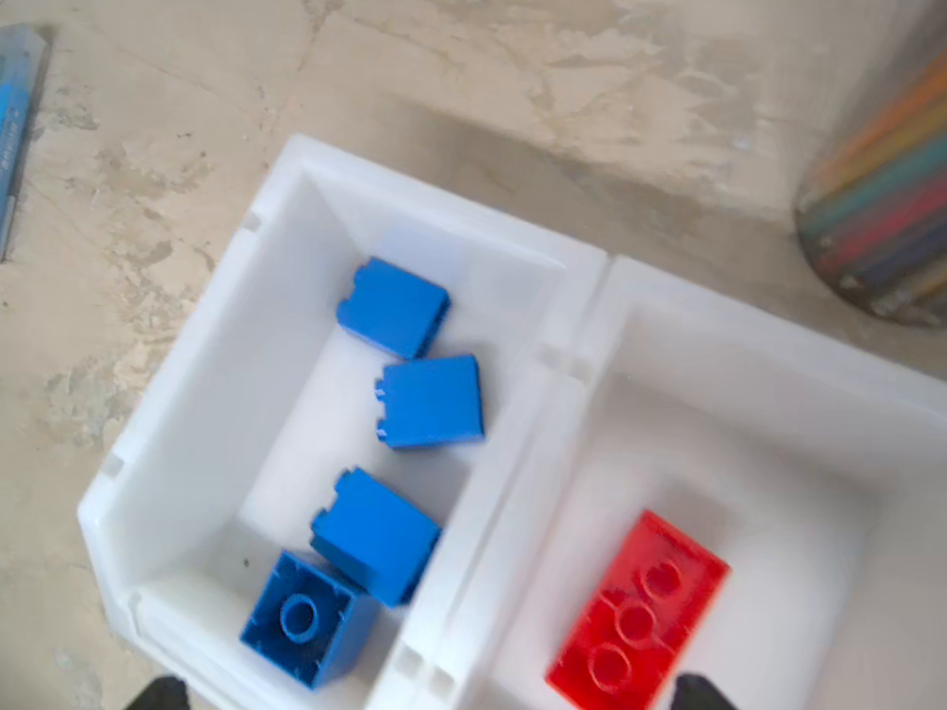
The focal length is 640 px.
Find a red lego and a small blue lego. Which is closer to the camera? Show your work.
Red lego: at (664, 576), depth ≈ 21.7 cm
Small blue lego: at (392, 311), depth ≈ 27.2 cm
Depths: 21.7 < 27.2
Answer: red lego
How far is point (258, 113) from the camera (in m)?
0.34
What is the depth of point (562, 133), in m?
0.30
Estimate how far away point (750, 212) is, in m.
0.27
